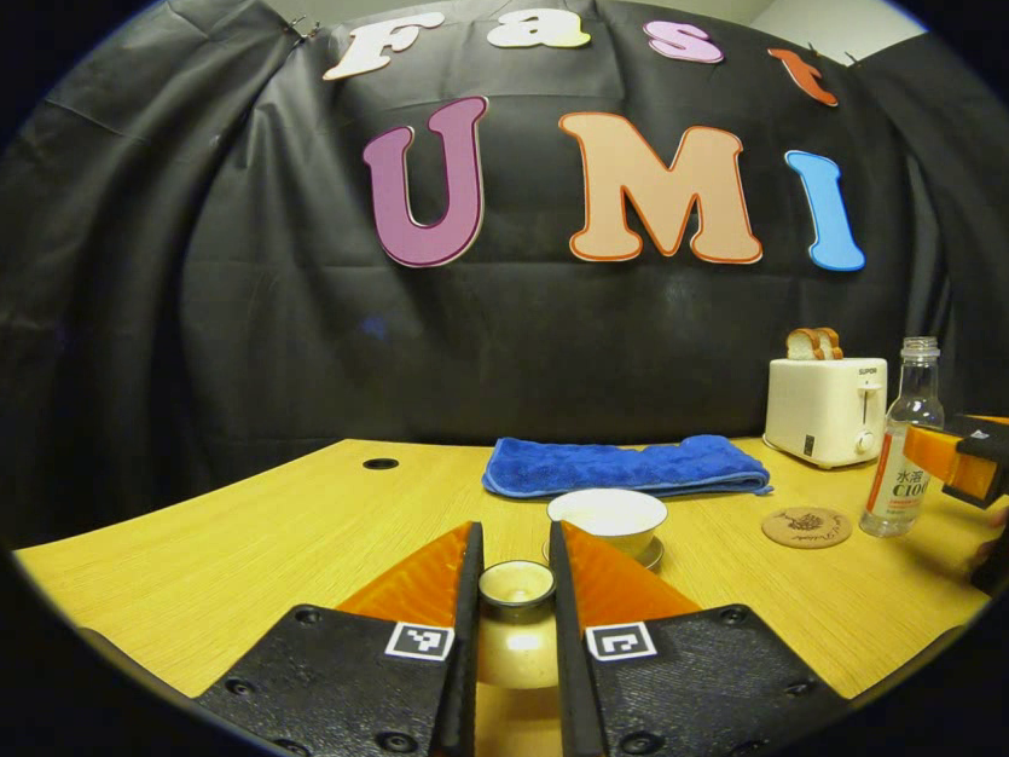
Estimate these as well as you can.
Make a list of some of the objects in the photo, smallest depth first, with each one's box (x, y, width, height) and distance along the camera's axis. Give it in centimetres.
1. round wooden coaster: [761, 507, 91, 42], 24.1 cm
2. white bowl: [547, 489, 120, 68], 24.3 cm
3. white toaster: [762, 358, 126, 110], 37.3 cm
4. blue towel: [482, 435, 289, 63], 42.7 cm
5. bread slice: [787, 328, 37, 32], 45.6 cm
6. colorful wall letter: [559, 112, 203, 152], 54.5 cm
7. colorful wall letter: [363, 97, 125, 170], 60.8 cm

